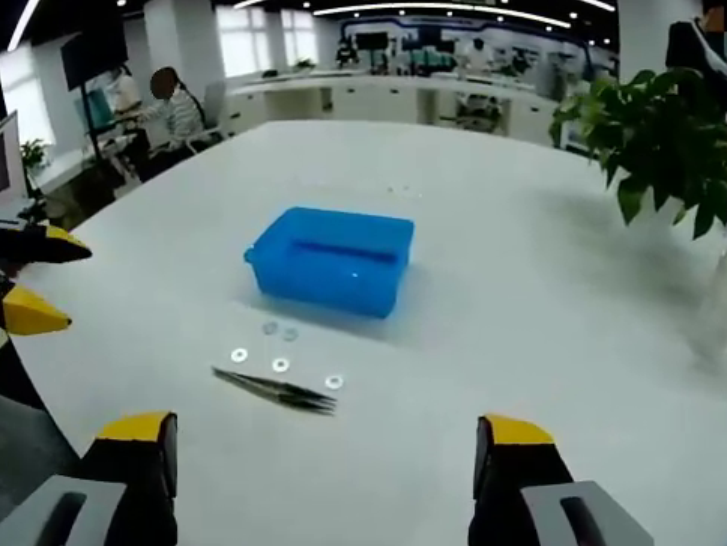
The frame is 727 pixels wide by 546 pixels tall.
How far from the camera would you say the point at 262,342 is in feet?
0.98

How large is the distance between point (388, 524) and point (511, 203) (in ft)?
1.72

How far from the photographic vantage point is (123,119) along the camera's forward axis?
51.15 inches

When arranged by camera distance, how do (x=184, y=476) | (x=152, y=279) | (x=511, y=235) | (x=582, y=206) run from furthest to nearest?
1. (x=582, y=206)
2. (x=511, y=235)
3. (x=152, y=279)
4. (x=184, y=476)

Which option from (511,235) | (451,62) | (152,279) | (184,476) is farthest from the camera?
(451,62)

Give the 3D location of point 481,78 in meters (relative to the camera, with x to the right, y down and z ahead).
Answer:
(1.692, -2.591, 3.539)

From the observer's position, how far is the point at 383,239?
39.1 cm

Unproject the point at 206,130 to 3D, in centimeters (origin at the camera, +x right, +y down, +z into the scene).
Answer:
(-116.9, -109.4, 202.9)

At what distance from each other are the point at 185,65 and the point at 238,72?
4.945 feet

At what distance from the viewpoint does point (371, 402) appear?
0.25 metres

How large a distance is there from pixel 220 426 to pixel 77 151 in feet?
10.09

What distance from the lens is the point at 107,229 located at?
0.51m

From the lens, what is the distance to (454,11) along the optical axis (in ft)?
12.60

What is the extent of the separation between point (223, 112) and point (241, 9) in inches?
141.40

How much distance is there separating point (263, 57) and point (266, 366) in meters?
5.85

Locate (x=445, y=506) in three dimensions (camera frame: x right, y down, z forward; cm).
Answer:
(6.4, 16.4, 17.7)

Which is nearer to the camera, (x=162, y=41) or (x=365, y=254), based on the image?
(x=365, y=254)

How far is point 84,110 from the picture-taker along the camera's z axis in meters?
1.07

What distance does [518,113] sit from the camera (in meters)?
2.03

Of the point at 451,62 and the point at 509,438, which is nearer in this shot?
the point at 509,438

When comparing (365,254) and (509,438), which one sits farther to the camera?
(365,254)

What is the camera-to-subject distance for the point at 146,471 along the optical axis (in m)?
0.06

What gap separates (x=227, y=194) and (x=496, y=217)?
1.655ft
